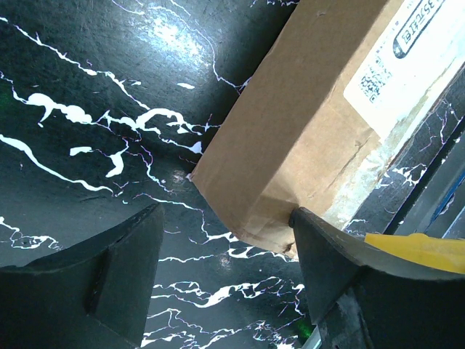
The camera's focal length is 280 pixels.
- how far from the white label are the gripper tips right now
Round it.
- About 0.12 m.
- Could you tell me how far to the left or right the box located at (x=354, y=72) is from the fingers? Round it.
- Right: 0.06 m.
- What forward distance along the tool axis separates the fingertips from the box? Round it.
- About 0.04 m.
